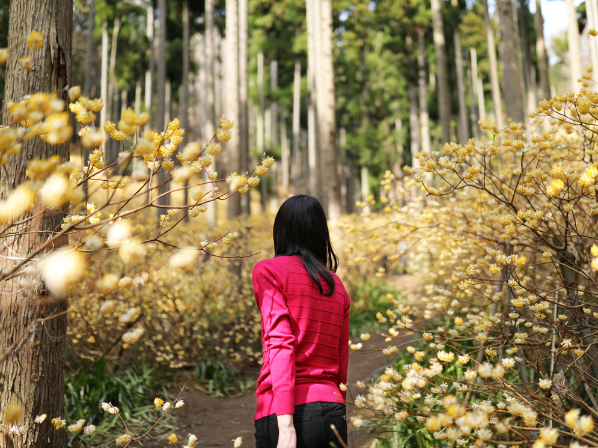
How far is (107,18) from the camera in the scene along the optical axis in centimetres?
1905

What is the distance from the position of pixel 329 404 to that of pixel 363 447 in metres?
1.81

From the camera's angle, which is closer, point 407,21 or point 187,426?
point 187,426

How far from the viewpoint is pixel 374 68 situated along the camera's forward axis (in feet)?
68.9

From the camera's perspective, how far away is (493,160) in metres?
4.34

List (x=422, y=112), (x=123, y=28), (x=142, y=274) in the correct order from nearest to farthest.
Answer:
(x=142, y=274) → (x=422, y=112) → (x=123, y=28)

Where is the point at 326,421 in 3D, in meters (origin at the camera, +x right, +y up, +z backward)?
(0.10, -0.70, -1.42)

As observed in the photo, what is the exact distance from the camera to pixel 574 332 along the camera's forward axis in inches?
80.8

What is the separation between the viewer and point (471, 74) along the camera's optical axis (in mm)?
23555

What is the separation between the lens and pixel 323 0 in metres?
8.25

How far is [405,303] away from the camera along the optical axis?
383 centimetres

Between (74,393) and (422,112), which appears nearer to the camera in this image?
(74,393)

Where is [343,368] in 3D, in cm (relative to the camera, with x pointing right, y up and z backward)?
(19, -60, -166)

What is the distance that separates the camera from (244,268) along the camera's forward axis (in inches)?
254

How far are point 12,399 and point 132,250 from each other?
1.50 metres

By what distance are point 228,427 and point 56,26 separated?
3.27m

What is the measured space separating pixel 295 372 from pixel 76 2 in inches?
860

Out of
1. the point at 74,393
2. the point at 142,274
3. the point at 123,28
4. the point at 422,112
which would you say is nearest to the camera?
the point at 142,274

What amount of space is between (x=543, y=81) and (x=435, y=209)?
366 inches

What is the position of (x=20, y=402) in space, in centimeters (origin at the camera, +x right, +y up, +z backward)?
(-143, -92, -205)

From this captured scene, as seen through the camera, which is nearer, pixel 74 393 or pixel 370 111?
pixel 74 393

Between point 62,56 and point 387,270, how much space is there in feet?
31.7

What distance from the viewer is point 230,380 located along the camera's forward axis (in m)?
4.54
